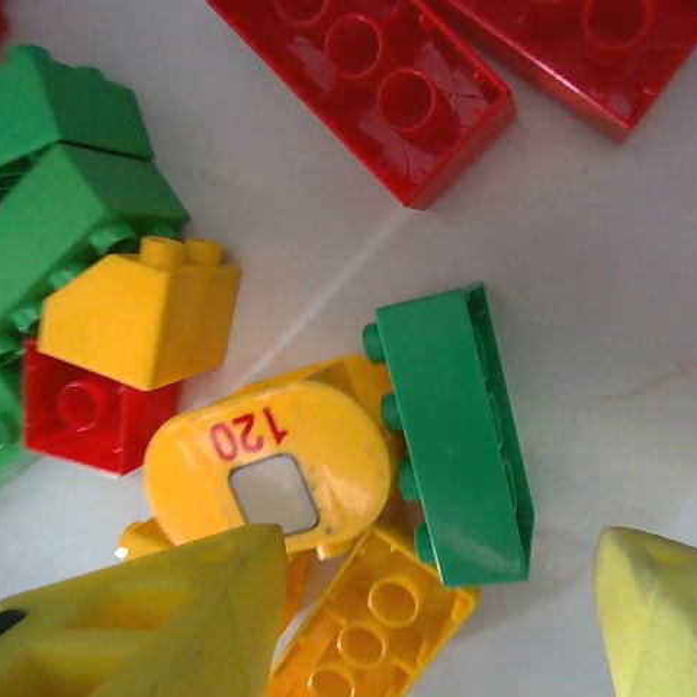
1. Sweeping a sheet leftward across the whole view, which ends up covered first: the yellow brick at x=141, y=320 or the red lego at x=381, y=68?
The red lego
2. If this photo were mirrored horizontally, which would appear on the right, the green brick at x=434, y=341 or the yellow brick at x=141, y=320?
The yellow brick
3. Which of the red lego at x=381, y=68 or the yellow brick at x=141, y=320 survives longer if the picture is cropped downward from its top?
The yellow brick
